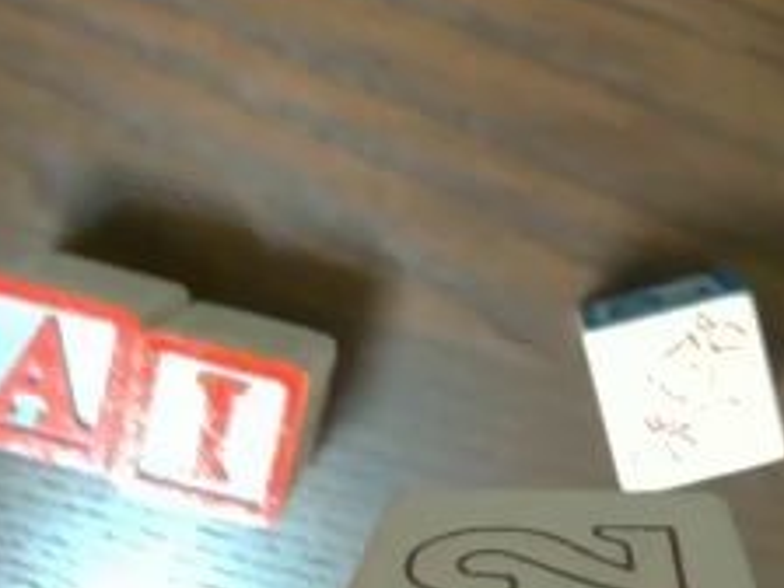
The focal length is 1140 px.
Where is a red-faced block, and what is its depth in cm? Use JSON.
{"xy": [232, 369], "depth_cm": 19.5}
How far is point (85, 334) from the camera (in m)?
0.194
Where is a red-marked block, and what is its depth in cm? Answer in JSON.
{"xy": [47, 355], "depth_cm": 19.4}
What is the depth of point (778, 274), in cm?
22.2
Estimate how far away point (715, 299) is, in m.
0.194
